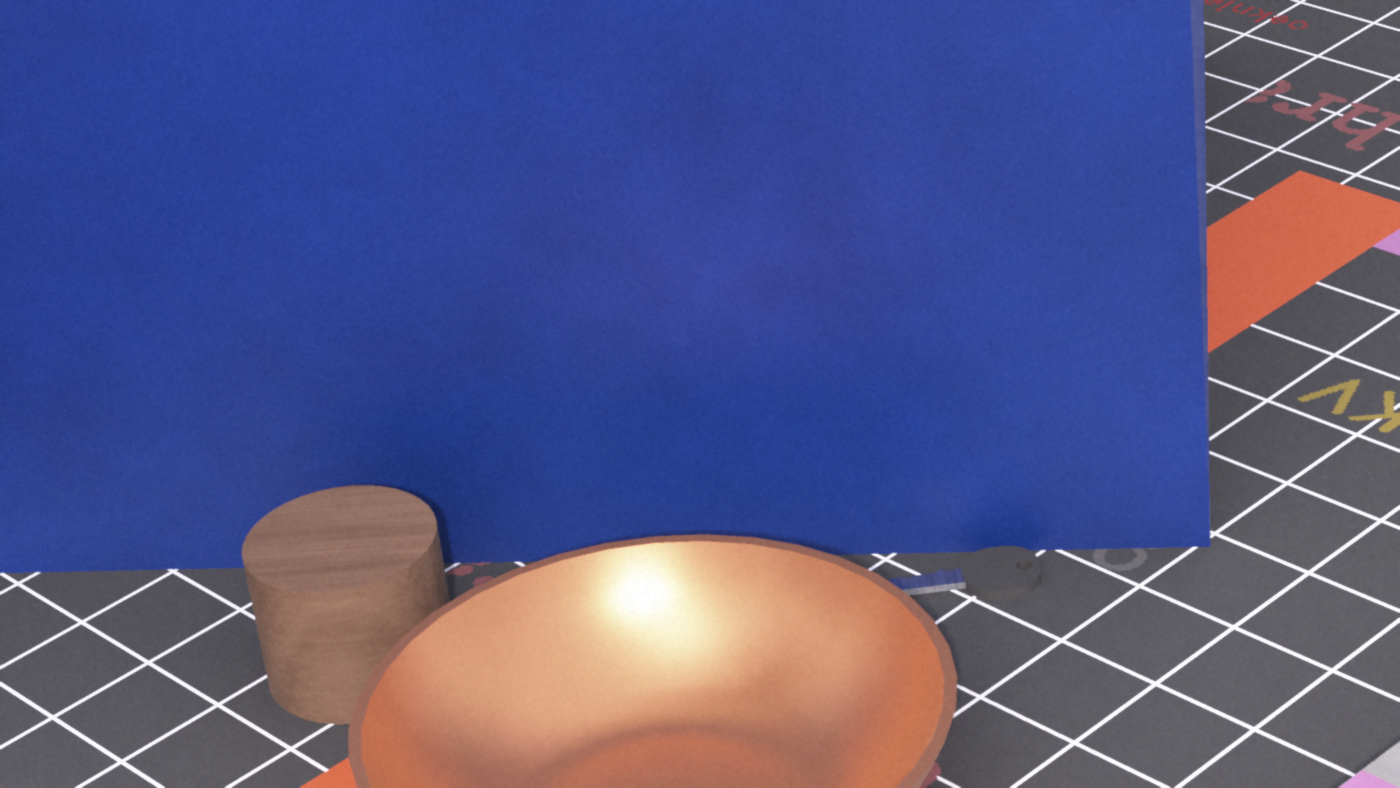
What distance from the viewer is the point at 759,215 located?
838 mm

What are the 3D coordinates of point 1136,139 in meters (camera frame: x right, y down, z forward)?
(0.103, -0.060, 0.815)

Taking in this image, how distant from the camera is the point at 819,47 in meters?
0.813

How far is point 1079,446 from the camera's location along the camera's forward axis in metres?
0.861

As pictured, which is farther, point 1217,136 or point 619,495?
point 1217,136

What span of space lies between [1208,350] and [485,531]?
211 mm

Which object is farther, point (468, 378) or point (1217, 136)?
point (1217, 136)

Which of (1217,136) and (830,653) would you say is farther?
(1217,136)

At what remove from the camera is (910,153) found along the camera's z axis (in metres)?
0.824

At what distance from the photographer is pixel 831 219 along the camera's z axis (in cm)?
83.6

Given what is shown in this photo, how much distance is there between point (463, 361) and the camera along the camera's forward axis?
0.870 metres

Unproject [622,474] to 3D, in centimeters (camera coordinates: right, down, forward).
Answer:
(-2.0, 2.1, 88.2)

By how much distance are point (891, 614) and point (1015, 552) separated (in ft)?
0.259

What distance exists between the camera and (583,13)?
815 millimetres

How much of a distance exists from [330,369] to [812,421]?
0.123 m

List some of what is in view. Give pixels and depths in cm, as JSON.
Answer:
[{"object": "key", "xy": [982, 575], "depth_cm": 86.6}]

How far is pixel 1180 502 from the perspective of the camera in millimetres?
866

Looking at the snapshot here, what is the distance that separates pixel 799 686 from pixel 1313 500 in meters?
0.156
